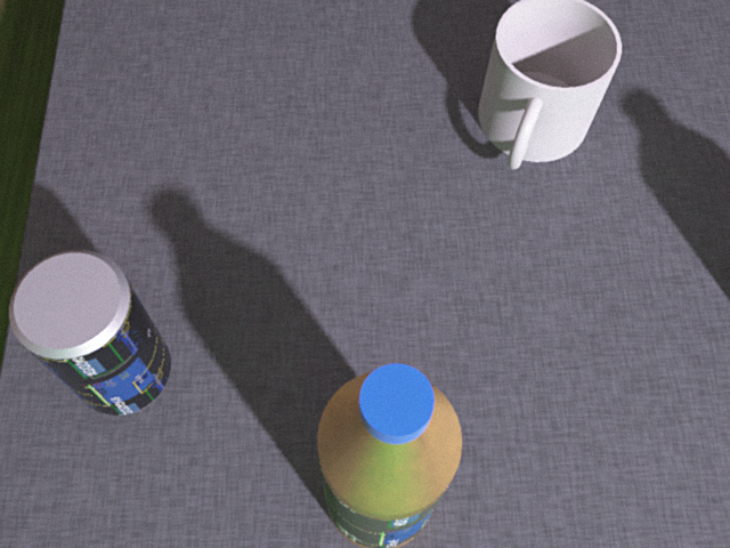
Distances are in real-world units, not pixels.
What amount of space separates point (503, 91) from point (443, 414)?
30.0 cm

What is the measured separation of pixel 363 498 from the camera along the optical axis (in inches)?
14.09

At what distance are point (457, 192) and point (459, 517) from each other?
0.24 metres

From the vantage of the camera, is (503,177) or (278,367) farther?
(503,177)

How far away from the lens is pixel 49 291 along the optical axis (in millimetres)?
437

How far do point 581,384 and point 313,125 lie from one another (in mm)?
289

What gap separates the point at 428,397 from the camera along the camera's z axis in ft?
1.04

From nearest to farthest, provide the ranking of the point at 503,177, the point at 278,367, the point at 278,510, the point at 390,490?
the point at 390,490
the point at 278,510
the point at 278,367
the point at 503,177

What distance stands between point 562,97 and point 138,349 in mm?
331

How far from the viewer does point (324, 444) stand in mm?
367

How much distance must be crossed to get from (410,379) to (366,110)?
369mm

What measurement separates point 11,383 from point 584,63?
0.49m

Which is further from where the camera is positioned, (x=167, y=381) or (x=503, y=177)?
(x=503, y=177)

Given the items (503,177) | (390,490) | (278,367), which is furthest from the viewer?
(503,177)

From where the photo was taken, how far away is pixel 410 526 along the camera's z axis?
418 millimetres

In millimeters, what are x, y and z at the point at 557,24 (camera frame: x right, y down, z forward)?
(148, -192, 607)

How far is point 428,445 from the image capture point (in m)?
0.34

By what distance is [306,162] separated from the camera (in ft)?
2.04

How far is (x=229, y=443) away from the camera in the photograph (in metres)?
0.53

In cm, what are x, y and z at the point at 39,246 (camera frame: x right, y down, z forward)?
(-24.2, -2.1, 58.5)

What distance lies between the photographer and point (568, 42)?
618mm

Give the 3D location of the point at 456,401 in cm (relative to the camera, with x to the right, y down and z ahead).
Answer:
(6.3, 8.7, 54.0)
